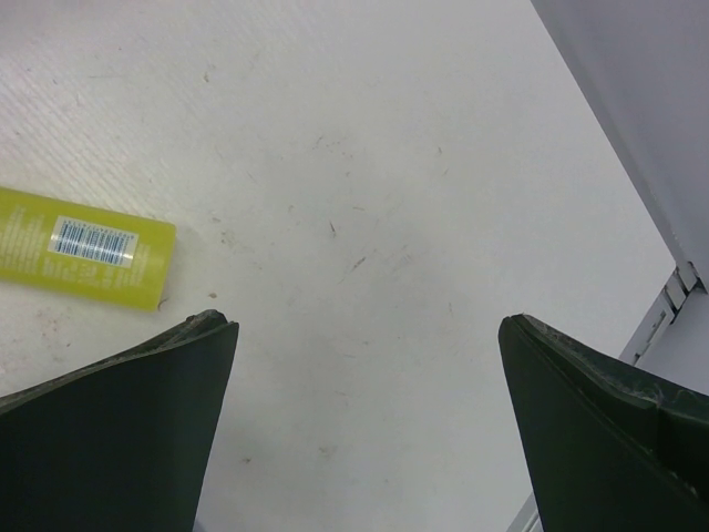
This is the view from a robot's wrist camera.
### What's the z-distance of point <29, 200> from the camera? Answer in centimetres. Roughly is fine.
23 centimetres

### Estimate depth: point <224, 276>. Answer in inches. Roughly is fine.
12 inches

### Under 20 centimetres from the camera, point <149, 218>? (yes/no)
no

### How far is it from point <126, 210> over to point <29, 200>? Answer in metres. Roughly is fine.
0.05 metres

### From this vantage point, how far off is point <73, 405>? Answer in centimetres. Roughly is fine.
8 centimetres

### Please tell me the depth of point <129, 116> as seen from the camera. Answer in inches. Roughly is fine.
11 inches

